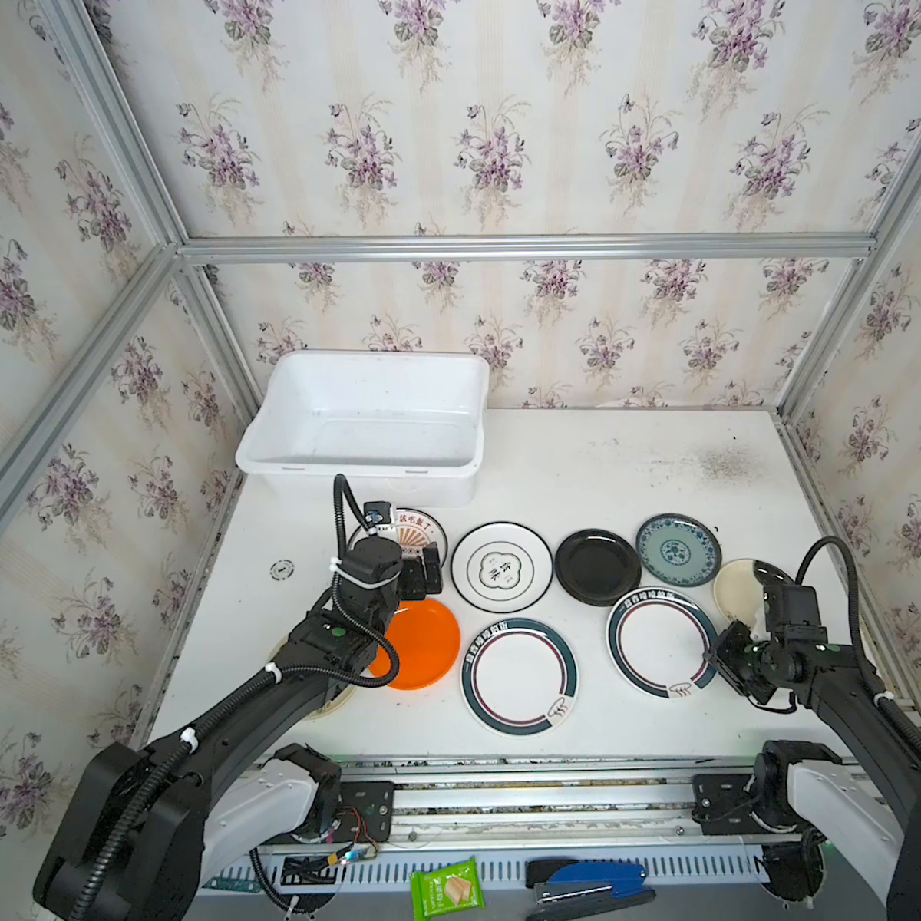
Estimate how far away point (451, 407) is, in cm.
121.1
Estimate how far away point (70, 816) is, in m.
0.41
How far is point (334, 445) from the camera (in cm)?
115.3
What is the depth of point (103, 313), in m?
0.80
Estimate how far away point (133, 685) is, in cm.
85.8
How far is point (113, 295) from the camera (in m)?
0.83
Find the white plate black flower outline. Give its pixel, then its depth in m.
(499, 566), 0.982 m
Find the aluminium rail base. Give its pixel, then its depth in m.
(507, 816), 0.752 m
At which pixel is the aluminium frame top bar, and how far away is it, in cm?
(830, 242), 101.7 cm
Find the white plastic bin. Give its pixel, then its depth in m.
(402, 430), 1.198 m
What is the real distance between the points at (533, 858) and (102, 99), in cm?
116.4
